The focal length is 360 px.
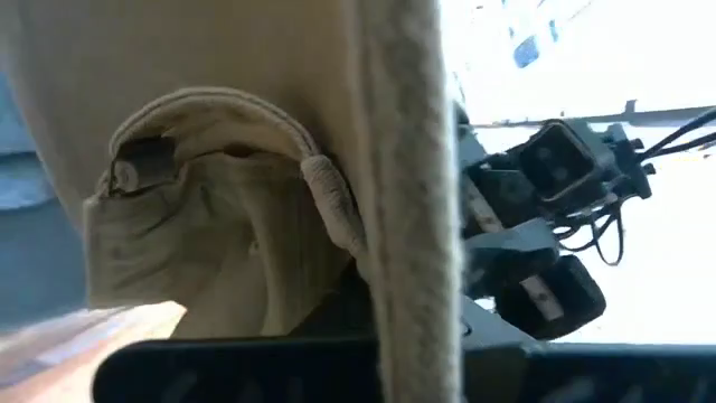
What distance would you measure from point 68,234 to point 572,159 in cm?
37.9

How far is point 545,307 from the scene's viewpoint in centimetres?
23.6

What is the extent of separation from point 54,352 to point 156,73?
10.38 inches

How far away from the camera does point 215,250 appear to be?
0.14 m

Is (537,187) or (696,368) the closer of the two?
(696,368)

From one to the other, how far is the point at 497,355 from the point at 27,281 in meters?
0.33

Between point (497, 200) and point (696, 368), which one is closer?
point (696, 368)

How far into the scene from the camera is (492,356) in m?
0.04

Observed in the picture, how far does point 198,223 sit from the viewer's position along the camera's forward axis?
0.436ft

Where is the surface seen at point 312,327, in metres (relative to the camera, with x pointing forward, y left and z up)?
(0.061, 0.008, -0.021)

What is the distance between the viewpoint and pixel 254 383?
1.38 inches

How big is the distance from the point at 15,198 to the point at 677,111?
275.9 cm

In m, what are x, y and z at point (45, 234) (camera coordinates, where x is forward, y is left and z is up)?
(0.268, 0.236, -0.022)

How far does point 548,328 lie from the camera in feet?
0.77

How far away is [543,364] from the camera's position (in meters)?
0.04

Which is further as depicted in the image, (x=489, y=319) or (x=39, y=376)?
(x=39, y=376)

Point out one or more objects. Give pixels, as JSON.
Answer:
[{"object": "back strap", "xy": [330, 202]}]

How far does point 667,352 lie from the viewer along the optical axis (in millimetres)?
36
